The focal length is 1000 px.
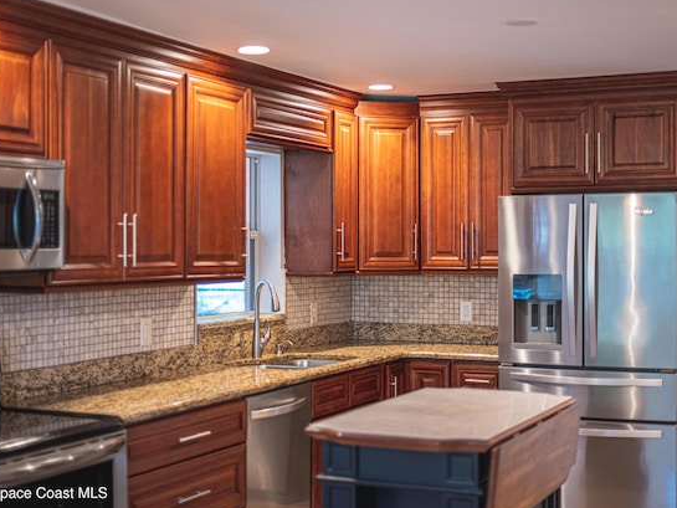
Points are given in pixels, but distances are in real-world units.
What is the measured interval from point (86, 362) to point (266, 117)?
5.03 feet

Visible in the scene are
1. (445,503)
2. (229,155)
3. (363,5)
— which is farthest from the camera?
(229,155)

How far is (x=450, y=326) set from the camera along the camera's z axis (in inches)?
247

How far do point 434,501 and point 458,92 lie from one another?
3228 millimetres

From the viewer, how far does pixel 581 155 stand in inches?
211

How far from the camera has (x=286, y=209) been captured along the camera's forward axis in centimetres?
579

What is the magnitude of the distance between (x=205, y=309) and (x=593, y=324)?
2.00 m

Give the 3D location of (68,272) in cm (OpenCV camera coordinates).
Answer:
(-102, 7, 379)

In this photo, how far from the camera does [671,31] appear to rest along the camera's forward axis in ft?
13.9

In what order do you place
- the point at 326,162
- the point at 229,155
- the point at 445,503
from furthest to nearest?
the point at 326,162
the point at 229,155
the point at 445,503

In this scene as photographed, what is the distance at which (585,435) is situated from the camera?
16.7 feet

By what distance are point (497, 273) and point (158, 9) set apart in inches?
108

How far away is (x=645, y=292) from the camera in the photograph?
507 cm

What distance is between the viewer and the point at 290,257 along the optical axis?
5.79 metres

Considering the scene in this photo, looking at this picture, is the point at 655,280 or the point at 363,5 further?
the point at 655,280

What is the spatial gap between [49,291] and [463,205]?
9.15 feet

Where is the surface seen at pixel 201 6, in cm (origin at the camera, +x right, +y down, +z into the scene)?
(-52, -94, 380)

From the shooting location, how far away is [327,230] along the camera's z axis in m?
5.70

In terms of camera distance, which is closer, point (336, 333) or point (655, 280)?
point (655, 280)

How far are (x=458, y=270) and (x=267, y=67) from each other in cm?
170

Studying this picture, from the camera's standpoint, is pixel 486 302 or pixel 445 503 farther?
pixel 486 302

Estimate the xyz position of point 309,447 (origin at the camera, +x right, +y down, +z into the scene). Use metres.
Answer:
(-0.14, 0.95, 4.90)

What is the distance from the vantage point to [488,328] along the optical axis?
244 inches
